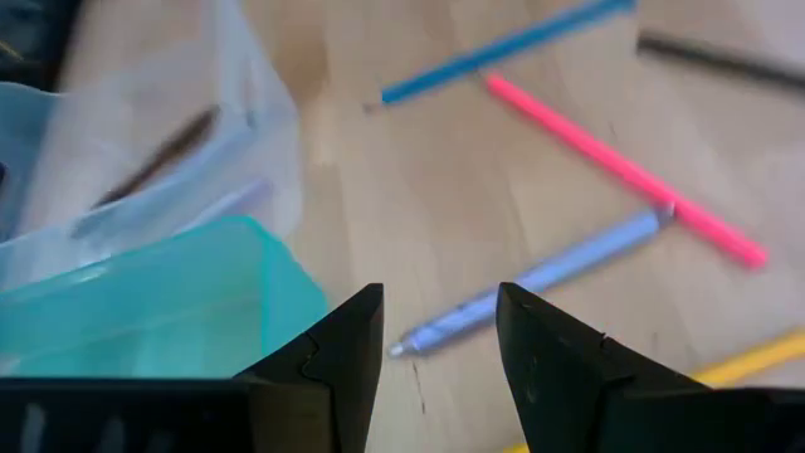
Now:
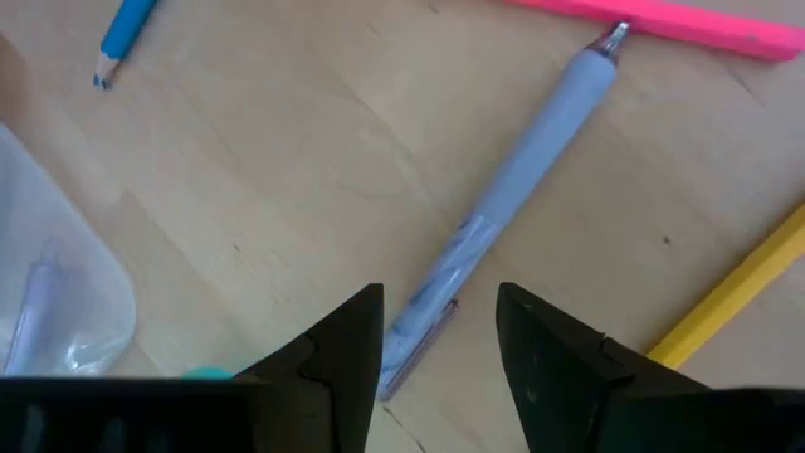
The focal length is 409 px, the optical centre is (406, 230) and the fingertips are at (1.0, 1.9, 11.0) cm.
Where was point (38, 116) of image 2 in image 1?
[316, 108]
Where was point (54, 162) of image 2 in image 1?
[308, 132]
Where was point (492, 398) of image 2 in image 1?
[497, 387]
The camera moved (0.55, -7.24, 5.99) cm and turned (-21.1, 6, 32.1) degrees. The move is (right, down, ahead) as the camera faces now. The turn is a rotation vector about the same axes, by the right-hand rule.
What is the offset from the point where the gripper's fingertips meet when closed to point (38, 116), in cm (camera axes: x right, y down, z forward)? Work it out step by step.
Same point in image 1: (316, 108)
Lens distortion: small
Without the rotation = (316, 108) rotated by (21.1, -6, -32.1) degrees = (141, 16)
Parallax in x = 141 - 38 = 103 px
Pixels from centre = 141 - 406 = -265 px
Depth = (focal length * move right - pixels from centre * move ahead) / parallax = (409 * 0.55 - (-265) * 5.99) / 103 = (224.95 - (-1587.35)) / 103 = 1812.3 / 103 = 17.6 cm
Right of the camera ~ -16.0 cm
Down from the camera ~ -5.0 cm
Offset = (right, down, depth) - fingertips = (-16.0, -5.0, 17.6) - (1.0, 1.9, 11.0) = (-17.0, -6.9, 6.6) cm
Between the fingers? no
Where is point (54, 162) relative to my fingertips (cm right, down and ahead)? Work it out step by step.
Same point in image 1: (308, 132)
Lens distortion: small
Without the rotation = (308, 132) rotated by (21.1, -6, -32.1) degrees = (154, 49)
Parallax in y = 49 - 162 = -113 px
Pixels from centre = 49 - 230 = -181 px
Depth = (focal length * move down - pixels from centre * move ahead) / parallax = (409 * (-7.24) - (-181) * 5.99) / (-113) = (-2961.16 - (-1084.19)) / (-113) = -1876.97 / (-113) = 16.6 cm
Right of the camera ~ -14.5 cm
Down from the camera ~ -2.8 cm
Offset = (right, down, depth) - fingertips = (-14.5, -2.8, 16.6) - (1.0, 1.9, 11.0) = (-15.5, -4.7, 5.6) cm
Between the fingers? no
